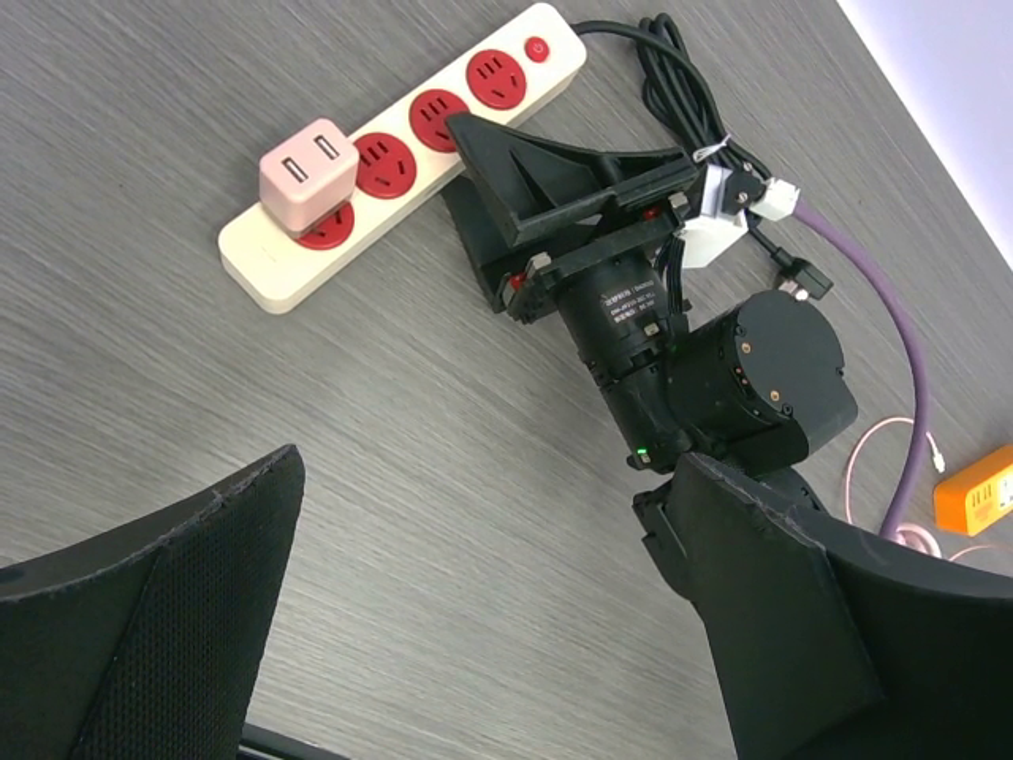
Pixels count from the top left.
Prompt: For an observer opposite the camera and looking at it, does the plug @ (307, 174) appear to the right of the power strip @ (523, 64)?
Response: yes

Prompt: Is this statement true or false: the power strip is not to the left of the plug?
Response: true

